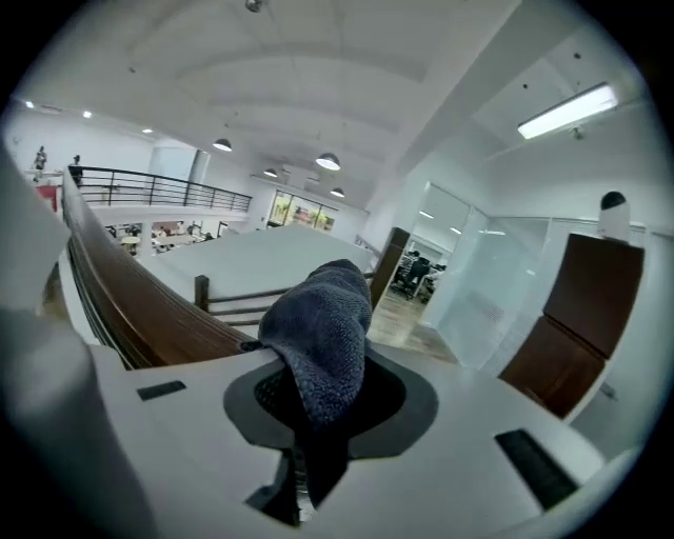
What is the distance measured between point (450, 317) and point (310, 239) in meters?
2.629

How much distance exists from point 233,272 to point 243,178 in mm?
6492

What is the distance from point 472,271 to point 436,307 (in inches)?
34.13

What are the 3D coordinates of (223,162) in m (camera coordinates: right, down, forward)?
(-4.245, -3.892, 4.646)

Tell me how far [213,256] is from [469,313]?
11.828ft

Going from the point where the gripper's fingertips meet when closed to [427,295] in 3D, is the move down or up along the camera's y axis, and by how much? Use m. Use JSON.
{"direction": "down", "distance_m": 0.782}

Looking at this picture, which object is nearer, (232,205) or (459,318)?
(459,318)

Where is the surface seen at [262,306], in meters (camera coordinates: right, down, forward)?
(-0.805, 0.457, 1.627)

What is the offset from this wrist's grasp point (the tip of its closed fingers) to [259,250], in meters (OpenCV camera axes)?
(-0.784, -0.212, 1.441)

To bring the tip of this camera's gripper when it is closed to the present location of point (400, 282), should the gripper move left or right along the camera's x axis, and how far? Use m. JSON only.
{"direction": "right", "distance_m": 1.650}

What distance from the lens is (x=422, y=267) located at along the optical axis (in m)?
3.437

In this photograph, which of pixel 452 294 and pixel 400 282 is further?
pixel 400 282

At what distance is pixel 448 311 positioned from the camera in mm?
2416

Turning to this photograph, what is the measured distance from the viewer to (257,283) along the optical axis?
1.614m

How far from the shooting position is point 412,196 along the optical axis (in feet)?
6.802

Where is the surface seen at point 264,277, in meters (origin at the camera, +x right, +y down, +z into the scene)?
(-0.750, 0.127, 1.590)

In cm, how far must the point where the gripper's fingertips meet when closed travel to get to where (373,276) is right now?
129.9

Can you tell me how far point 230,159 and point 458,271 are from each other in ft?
25.682

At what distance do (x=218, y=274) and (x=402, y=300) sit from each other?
3.557 meters

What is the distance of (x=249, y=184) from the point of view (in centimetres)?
649.9

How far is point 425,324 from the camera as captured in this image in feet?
8.275

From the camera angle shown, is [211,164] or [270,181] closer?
[211,164]

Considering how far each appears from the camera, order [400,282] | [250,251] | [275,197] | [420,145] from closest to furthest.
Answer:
[420,145]
[250,251]
[400,282]
[275,197]

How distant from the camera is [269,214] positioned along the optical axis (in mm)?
6787

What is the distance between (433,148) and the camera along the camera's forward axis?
1114 millimetres

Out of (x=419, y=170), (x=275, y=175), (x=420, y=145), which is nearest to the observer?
(x=420, y=145)

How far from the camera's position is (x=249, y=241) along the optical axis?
1.545m
